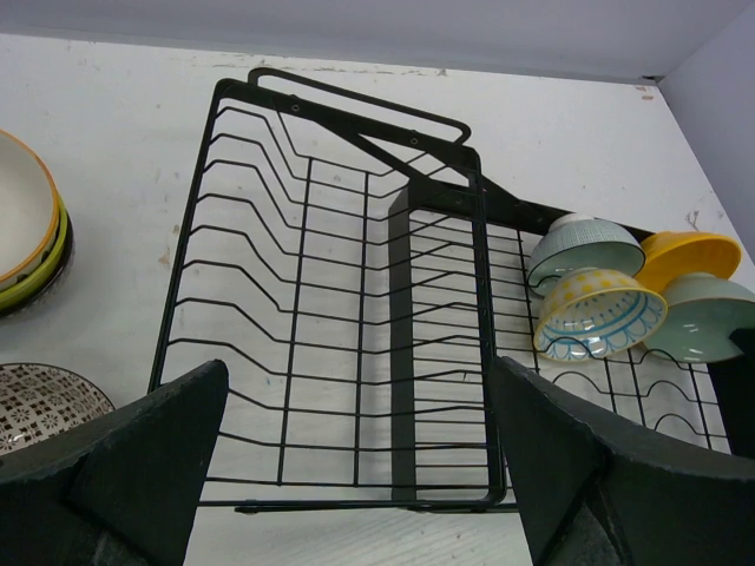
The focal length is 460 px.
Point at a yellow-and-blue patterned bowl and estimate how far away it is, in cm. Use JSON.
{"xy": [598, 313], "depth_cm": 47.7}
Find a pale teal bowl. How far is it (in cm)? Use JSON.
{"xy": [709, 307], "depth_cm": 45.4}
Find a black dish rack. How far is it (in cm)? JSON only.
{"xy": [352, 254], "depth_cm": 44.3}
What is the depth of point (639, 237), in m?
0.51
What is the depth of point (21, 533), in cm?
6.2
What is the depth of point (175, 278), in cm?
25.5
